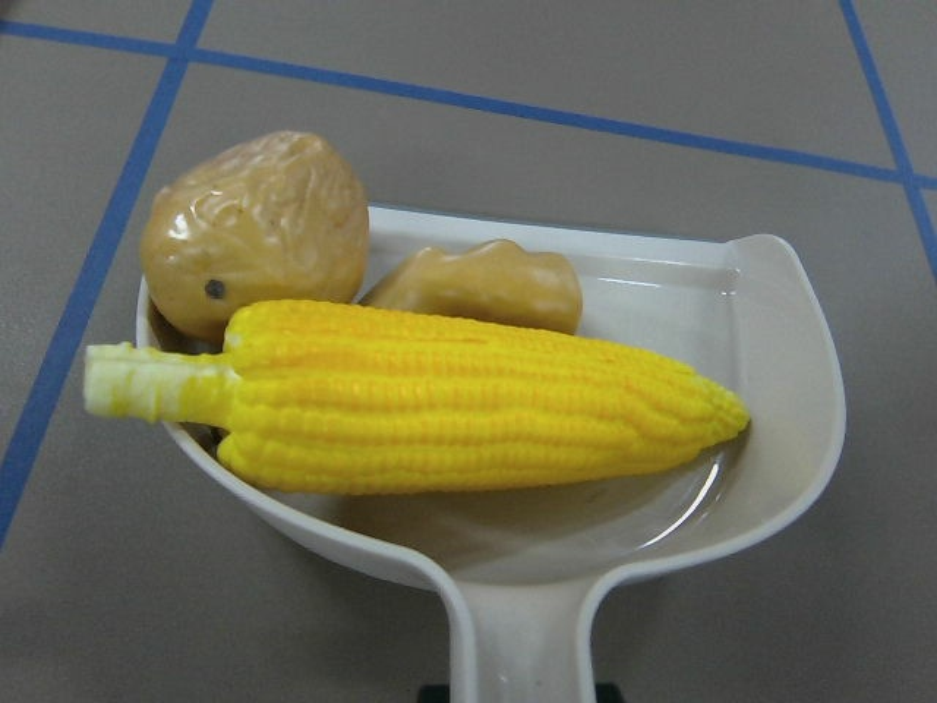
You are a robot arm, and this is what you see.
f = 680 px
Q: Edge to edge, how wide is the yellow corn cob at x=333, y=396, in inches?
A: Around 2.0 in across.
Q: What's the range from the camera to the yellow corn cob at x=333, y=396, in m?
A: About 0.174 m from the camera.
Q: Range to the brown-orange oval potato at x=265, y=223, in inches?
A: Approximately 7.5 in.
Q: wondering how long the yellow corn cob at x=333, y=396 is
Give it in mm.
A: Looks like 208 mm.
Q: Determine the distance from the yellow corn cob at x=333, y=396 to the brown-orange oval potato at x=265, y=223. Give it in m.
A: 0.055 m
